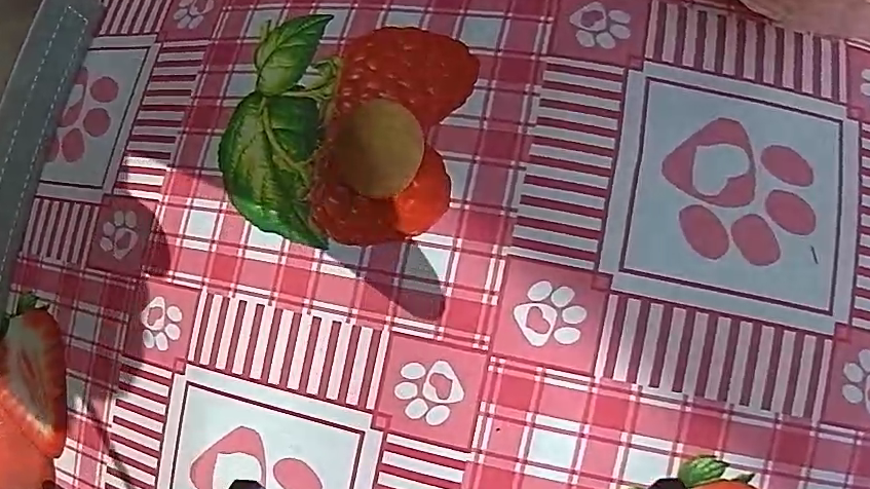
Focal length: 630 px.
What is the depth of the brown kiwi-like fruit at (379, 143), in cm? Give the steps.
Real size: about 2.8 cm
Edge pixels: (355, 191), (399, 104)
Apparent size = sqrt((399 - 355)^2 + (191 - 104)^2) = 97 px
Depth = focal length * real size / apparent size = 630 * 2.8 / 97 = 18.2 cm
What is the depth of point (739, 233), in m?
0.171
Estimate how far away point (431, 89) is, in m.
0.194
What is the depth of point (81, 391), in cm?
21.1
